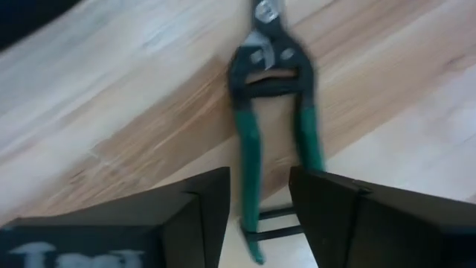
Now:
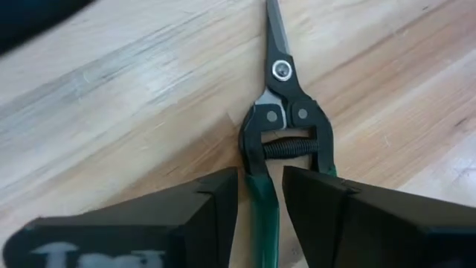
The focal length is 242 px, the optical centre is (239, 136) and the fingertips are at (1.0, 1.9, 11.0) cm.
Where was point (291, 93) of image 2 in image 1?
[275, 34]
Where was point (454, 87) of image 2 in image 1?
[443, 28]
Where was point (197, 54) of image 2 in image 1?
out of view
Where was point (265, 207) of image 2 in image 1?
[252, 146]
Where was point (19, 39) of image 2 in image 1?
out of view
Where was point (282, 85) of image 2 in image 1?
[266, 26]
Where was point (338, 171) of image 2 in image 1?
[321, 110]
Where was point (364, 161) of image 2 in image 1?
[349, 100]
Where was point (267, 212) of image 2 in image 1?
[253, 150]
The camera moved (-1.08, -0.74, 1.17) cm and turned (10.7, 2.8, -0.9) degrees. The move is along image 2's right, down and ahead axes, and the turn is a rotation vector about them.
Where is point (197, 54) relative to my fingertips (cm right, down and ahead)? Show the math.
In image 1: out of view, so can't triangulate
Depth by eye ≈ 10.7 cm
Right of the camera = (x − centre x) × depth ÷ focal length = (197 − 239) × 10.7 ÷ 242 = -1.9 cm
Down from the camera = (y − centre y) × depth ÷ focal length = (54 − 136) × 10.7 ÷ 242 = -3.6 cm
From the fingertips = (right, down, depth) − fingertips = (-1.9, -3.6, 10.7) − (1.0, 1.9, 11.0) = (-2.9, -5.5, -0.3) cm
Between the fingers? no
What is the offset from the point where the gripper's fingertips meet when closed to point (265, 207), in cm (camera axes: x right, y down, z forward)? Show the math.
In image 1: (252, 146)
Lens distortion: small
Corrected for the turn = (252, 146) rotated by (-10.7, -2.8, 0.9) degrees = (240, 192)
Disparity in x = 240 − 265 = -25 px
Pixels from centre = 240 − 239 = 1 px
Depth = (focal length × move right − pixels from centre × move ahead) ÷ disparity = (242 × (-1.08) − 1 × 1.17) ÷ (-25) = (-261.36 − 1.17) ÷ (-25) = -262.53 ÷ (-25) = 10.5 cm
Right of the camera = (x − centre x) × depth ÷ focal length = (265 − 239) × 10.5 ÷ 242 = 1.1 cm
Down from the camera = (y − centre y) × depth ÷ focal length = (207 − 136) × 10.5 ÷ 242 = 3.1 cm
From the fingertips = (right, down, depth) − fingertips = (1.1, 3.1, 10.5) − (1.0, 1.9, 11.0) = (0.1, 1.2, -0.5) cm
Between the fingers? yes
